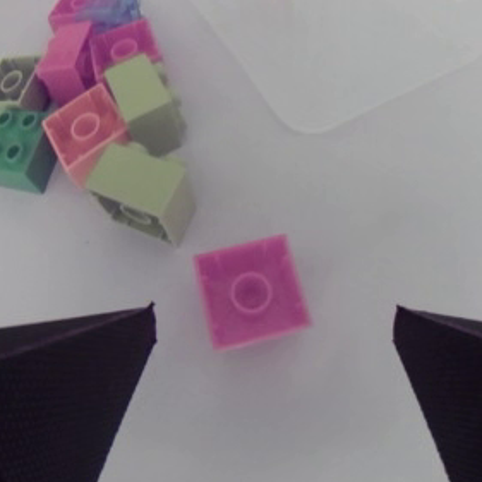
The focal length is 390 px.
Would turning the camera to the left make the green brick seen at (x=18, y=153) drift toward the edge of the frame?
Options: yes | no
no
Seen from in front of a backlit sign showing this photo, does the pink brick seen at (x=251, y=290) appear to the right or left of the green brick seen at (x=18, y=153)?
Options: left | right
right
